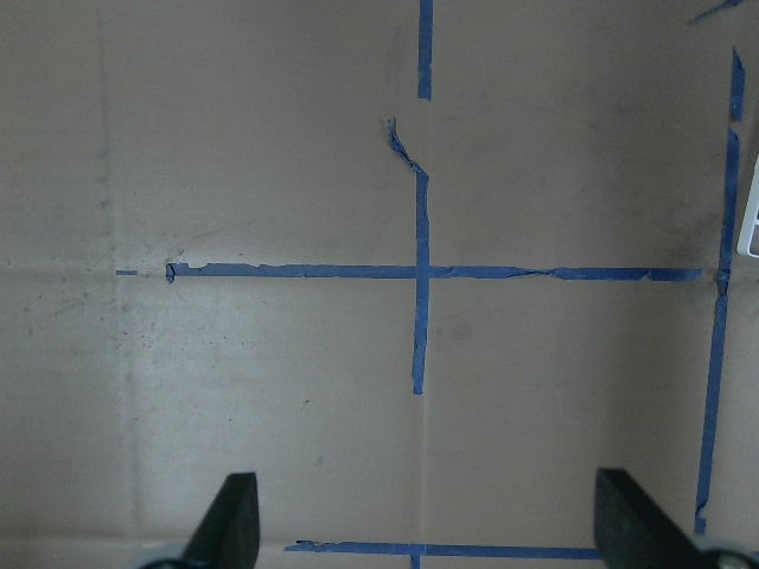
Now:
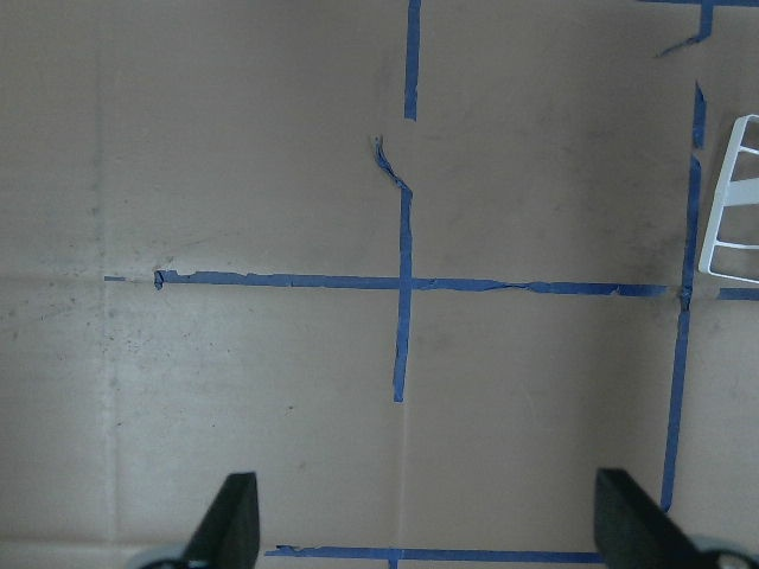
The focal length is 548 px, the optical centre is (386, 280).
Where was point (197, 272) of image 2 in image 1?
[208, 264]
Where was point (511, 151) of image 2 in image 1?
[533, 129]
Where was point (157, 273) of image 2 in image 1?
[168, 266]
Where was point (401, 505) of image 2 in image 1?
[422, 500]
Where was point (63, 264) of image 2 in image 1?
[75, 259]
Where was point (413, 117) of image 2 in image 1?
[427, 97]
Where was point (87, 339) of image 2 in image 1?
[101, 334]
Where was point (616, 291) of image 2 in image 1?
[647, 275]
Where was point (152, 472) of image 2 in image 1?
[170, 467]
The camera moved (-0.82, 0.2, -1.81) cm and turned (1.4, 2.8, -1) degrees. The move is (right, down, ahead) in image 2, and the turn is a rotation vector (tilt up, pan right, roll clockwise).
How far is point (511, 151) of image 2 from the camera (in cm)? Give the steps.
In image 1: (533, 129)
Lens distortion: small
Without the rotation = (533, 129) rotated by (-1.4, -2.8, 1) degrees = (506, 147)
Parallax in x = 506 - 511 = -5 px, too small to triangulate
Depth by eye ≈ 44.8 cm
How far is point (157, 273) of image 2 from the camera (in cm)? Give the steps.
In image 1: (168, 266)
Lens distortion: small
Without the rotation = (168, 266) rotated by (-1.4, -2.8, 1) degrees = (137, 275)
Parallax in x = 137 - 157 = -20 px
Pixels from centre = 137 - 386 = -249 px
Depth = (focal length * move right - pixels from centre * move ahead) / parallax = (548 * (-0.82) - (-249) * (-1.81)) / (-20) = (-449.36 - 450.69) / (-20) = -900.05 / (-20) = 45.0 cm
